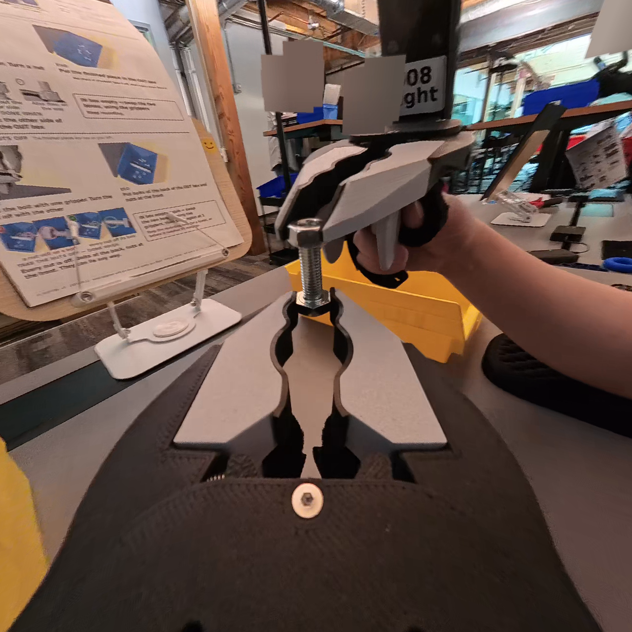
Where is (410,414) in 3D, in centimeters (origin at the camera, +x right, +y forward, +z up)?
(2.5, 7.0, -2.6)

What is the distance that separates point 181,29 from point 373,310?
4720 millimetres

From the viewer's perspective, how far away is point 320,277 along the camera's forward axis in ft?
0.396

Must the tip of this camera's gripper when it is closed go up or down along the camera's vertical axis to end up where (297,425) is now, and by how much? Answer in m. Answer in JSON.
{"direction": "down", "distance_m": 0.138}

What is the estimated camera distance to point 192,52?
12.073ft

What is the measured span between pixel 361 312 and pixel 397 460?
2.39 inches

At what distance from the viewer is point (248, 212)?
301.0cm

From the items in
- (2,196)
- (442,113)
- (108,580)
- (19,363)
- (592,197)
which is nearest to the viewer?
(108,580)

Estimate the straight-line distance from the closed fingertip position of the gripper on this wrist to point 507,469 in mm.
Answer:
114

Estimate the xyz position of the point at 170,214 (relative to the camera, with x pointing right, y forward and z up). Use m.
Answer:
(-0.216, 0.394, 0.151)

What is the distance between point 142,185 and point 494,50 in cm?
725.3

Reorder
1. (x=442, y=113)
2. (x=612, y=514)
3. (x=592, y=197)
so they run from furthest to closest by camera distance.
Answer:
(x=592, y=197)
(x=612, y=514)
(x=442, y=113)

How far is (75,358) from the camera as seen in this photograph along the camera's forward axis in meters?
0.454

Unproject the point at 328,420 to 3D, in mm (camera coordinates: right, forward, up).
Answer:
(14, 299, -118)

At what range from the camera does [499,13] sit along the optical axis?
4329 mm

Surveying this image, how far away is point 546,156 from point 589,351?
1808mm

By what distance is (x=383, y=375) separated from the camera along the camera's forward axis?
0.082 metres

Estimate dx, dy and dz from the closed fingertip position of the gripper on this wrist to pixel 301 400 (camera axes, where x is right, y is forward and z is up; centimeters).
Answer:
(-1.8, 17.8, -12.0)

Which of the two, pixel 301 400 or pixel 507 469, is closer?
pixel 507 469

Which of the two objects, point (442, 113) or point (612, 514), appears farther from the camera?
point (612, 514)

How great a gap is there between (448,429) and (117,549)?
71 millimetres

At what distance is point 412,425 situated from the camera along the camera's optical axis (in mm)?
68

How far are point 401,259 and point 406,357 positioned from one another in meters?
0.119

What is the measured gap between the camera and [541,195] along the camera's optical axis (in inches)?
52.88

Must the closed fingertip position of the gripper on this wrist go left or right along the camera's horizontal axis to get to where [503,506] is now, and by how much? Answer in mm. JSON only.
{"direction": "right", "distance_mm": 38}

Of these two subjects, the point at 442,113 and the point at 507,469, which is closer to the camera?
the point at 507,469

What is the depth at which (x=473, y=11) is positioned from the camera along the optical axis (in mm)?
4159
